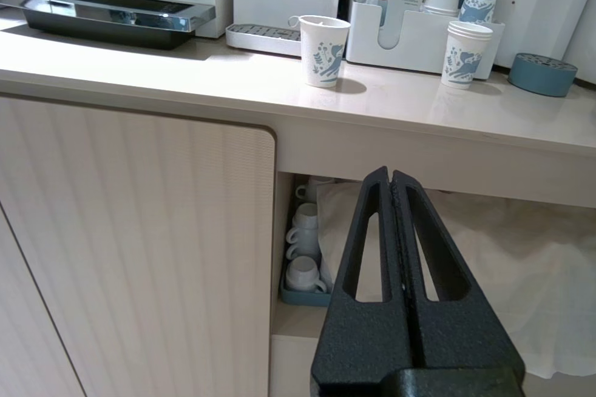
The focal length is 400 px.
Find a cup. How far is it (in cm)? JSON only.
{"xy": [324, 30], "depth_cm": 54.5}
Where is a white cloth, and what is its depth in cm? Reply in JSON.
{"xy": [542, 253], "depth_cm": 83.3}
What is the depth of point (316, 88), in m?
0.60
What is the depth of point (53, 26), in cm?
61.4
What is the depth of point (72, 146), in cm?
54.0
